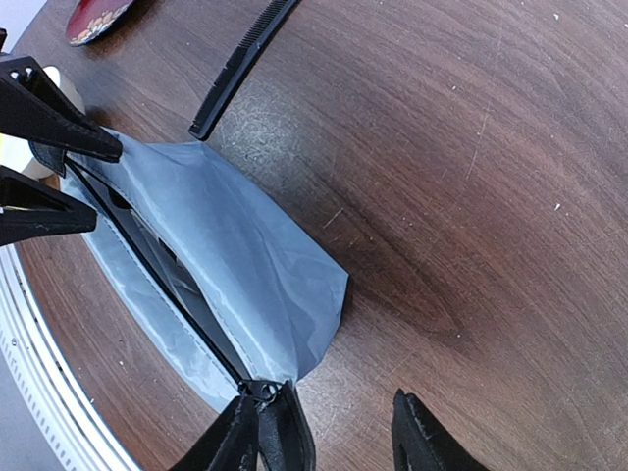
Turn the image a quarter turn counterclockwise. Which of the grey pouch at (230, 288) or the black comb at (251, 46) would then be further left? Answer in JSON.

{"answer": "the black comb"}

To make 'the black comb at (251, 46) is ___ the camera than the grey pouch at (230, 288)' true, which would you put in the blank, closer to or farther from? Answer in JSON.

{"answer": "farther from"}

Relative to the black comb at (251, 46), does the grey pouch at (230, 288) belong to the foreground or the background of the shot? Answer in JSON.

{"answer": "the foreground"}

